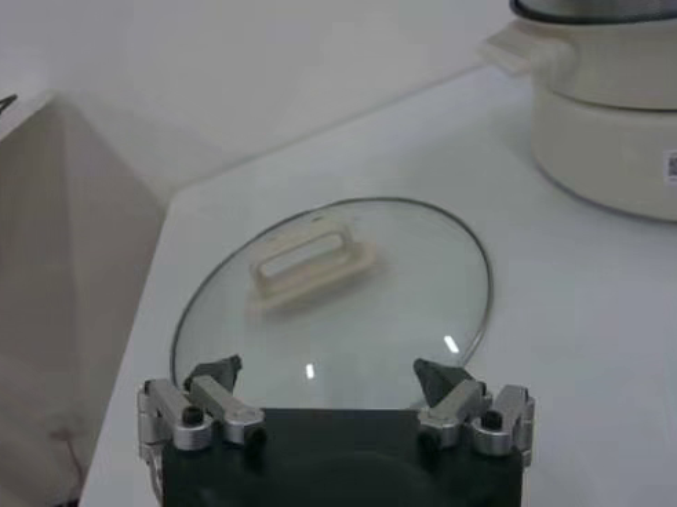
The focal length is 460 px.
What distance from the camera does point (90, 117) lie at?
620 millimetres

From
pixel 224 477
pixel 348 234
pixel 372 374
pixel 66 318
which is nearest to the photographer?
pixel 224 477

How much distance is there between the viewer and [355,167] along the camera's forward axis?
0.561 metres

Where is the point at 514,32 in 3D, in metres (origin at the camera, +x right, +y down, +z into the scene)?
(0.131, -0.164, 0.344)

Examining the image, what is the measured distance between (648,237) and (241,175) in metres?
0.489

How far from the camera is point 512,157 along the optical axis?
0.466m

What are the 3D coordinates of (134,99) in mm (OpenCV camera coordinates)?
(-286, -215, 617)

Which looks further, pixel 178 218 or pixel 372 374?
pixel 178 218

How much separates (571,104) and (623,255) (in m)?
0.115

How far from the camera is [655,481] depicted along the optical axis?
0.752 ft

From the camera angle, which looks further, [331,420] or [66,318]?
[66,318]

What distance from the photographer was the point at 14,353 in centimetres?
82.4

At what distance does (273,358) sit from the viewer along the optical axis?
1.178 ft

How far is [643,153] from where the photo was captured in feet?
1.018

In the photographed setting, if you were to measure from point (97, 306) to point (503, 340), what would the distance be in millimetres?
738

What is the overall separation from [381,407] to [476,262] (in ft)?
0.463

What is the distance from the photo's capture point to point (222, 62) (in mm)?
608

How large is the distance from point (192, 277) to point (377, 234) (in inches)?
8.21

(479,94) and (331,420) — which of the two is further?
(479,94)

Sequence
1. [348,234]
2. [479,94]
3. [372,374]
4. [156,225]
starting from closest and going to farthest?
[372,374], [348,234], [479,94], [156,225]

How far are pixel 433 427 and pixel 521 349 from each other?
0.177 m

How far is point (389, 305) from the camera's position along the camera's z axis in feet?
1.195

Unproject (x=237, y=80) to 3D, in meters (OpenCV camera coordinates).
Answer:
(-0.141, -0.241, 0.625)
